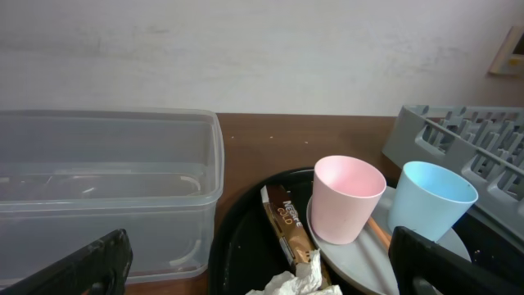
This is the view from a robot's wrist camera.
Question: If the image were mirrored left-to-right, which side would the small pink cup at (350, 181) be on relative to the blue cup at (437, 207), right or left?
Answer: right

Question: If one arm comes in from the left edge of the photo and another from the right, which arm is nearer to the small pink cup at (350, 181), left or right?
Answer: right

